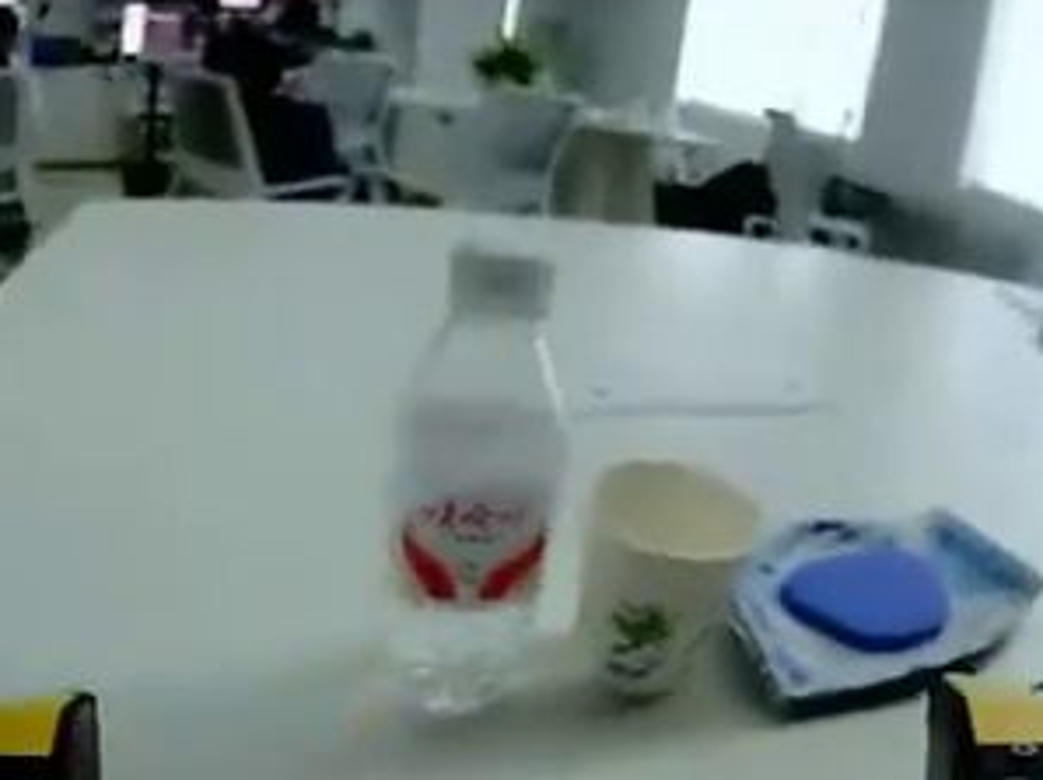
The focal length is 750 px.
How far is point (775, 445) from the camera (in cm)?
51.8
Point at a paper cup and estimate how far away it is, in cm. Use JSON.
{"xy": [663, 578], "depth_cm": 25.3}
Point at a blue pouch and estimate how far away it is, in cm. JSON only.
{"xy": [873, 596], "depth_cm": 34.4}
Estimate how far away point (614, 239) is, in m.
1.027
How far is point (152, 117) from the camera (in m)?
3.352
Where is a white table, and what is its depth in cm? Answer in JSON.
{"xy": [138, 344], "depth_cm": 52.3}
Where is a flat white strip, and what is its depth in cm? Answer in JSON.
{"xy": [698, 390], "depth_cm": 58.7}
